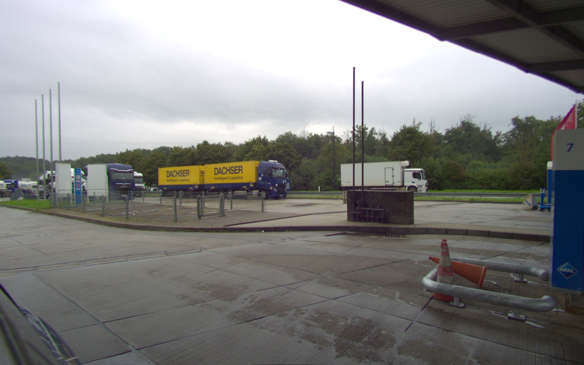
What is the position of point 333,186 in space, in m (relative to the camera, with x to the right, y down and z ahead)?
(6.77, 0.74, 44.53)

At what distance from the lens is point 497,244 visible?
7167 mm

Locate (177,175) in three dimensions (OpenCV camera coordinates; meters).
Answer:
(-13.98, -0.67, 38.45)

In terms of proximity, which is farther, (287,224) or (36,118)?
(36,118)

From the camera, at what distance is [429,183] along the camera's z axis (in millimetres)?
40929

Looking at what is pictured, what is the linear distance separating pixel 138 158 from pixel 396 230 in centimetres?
7928

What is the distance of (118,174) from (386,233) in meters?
28.3

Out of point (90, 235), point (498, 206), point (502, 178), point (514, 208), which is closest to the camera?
point (90, 235)

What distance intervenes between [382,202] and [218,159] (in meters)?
55.0

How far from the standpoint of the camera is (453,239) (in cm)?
772

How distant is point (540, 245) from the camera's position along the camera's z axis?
274 inches

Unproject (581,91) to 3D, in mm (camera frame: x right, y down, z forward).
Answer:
(14940, -4451, 15412)

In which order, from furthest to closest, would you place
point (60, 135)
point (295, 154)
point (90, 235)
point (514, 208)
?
1. point (295, 154)
2. point (60, 135)
3. point (514, 208)
4. point (90, 235)

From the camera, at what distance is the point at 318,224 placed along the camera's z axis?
10.1 metres

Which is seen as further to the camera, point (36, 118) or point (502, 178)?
point (502, 178)

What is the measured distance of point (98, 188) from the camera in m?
22.8

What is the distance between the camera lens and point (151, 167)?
223 ft

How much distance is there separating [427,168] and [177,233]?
3820cm

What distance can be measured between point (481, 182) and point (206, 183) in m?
34.6

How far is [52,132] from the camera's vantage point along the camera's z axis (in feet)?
88.1

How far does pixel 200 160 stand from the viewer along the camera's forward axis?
60.5 m

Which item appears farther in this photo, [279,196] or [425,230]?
[279,196]

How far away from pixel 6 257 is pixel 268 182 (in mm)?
24549
